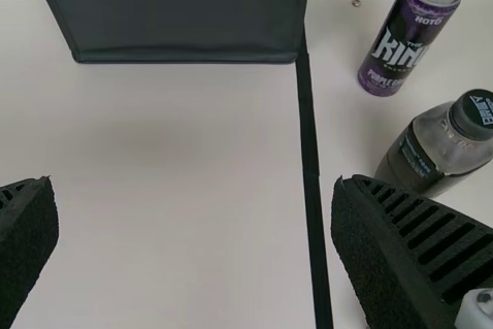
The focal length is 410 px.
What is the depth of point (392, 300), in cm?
7.7
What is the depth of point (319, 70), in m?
0.531
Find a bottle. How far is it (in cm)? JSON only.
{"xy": [448, 141], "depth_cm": 33.7}
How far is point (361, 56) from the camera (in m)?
0.543
